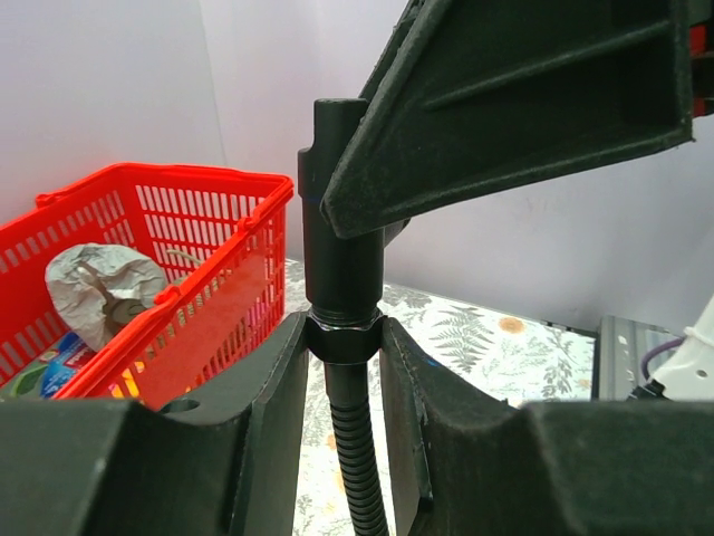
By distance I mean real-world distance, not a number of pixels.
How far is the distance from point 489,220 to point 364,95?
630 mm

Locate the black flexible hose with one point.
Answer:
[355,448]

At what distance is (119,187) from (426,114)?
71.2 centimetres

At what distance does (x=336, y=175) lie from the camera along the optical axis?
11.3 centimetres

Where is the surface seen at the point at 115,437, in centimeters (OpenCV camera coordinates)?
(-1.8, 1.3, 3.3)

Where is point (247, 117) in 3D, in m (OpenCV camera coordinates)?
(-0.191, -0.292, 0.826)

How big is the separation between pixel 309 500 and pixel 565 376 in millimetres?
644

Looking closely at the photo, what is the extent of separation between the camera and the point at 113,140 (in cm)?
68.1

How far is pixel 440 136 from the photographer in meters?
0.104

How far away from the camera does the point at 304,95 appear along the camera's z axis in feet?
2.452

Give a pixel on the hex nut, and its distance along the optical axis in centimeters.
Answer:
(340, 338), 13.2 centimeters

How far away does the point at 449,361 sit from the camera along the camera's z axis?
2.129 ft

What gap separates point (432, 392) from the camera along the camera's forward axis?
77 millimetres

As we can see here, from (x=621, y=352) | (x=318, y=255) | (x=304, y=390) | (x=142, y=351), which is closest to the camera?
(x=304, y=390)

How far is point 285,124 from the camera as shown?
2.608 ft

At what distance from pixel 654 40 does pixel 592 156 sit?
24 millimetres

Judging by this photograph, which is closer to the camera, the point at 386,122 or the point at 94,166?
the point at 386,122

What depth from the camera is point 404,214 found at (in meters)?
0.112

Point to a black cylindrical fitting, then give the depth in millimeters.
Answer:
(344, 274), 128 millimeters
